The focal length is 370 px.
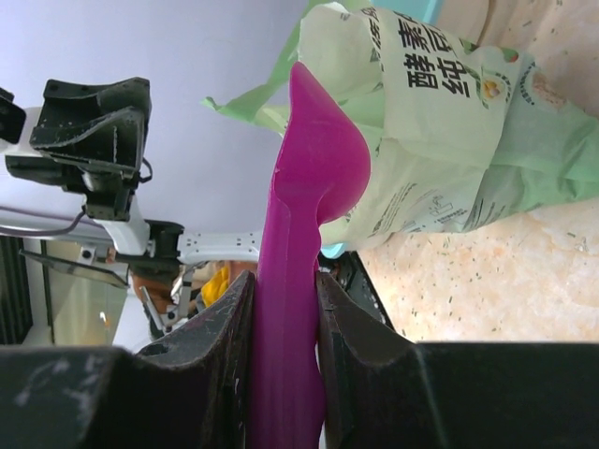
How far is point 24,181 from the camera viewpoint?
35.78 inches

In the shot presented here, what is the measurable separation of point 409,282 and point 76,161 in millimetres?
450

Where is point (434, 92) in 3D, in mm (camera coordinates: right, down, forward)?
(86, -86, 232)

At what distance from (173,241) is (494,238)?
0.582 m

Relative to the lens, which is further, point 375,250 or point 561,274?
point 375,250

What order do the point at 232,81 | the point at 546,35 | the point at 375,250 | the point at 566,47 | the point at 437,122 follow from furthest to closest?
the point at 232,81, the point at 375,250, the point at 546,35, the point at 566,47, the point at 437,122

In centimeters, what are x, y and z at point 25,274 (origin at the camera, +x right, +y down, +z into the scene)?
(-291.5, 50.0, 386.1)

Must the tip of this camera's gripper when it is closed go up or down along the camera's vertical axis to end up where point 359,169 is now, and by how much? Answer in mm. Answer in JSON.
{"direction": "up", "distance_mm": 47}

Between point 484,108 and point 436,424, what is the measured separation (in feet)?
0.891

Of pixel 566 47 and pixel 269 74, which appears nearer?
pixel 566 47

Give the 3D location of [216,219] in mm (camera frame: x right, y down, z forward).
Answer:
(-237, -24, 1054)

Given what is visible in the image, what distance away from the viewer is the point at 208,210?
1.032 m

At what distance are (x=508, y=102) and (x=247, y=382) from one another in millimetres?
286

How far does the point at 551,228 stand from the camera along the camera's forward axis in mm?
334

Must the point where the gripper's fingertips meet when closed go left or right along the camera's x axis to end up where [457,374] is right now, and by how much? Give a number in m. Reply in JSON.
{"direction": "right", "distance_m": 0.018}

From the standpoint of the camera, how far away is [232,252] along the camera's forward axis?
0.732m

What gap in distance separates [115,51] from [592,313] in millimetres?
916

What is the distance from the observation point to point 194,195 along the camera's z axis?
0.999 metres

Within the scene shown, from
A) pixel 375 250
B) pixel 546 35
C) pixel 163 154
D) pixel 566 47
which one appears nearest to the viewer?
pixel 566 47

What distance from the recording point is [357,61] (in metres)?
0.263

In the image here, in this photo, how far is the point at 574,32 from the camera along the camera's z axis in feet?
1.104

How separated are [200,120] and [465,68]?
746 millimetres

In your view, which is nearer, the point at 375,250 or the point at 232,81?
the point at 375,250

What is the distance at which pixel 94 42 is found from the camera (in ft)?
2.506

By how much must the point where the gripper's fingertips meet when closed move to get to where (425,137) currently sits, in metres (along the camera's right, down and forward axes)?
(0.081, -0.076, 0.077)

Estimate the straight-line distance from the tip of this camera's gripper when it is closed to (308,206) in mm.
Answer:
30

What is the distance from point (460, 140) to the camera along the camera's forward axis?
24.2cm
